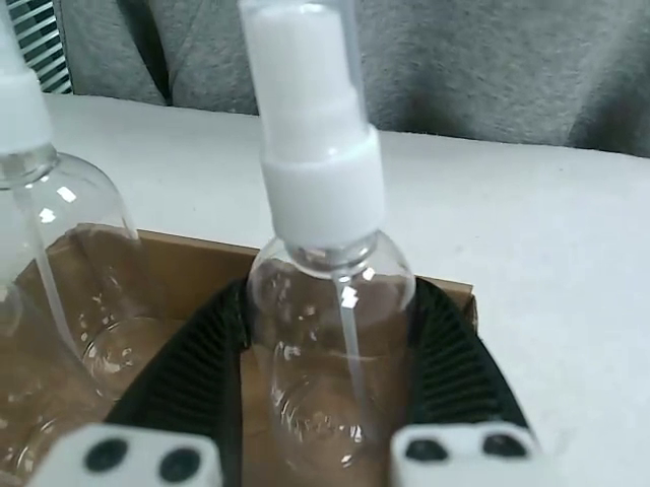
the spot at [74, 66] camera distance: 34.3 centimeters.
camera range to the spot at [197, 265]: 16.5 centimeters.
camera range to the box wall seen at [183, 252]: 16.2 centimeters.
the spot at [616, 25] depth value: 23.0 centimeters.
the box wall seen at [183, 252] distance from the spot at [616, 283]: 18.2 centimeters.
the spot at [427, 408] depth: 8.6 centimeters.
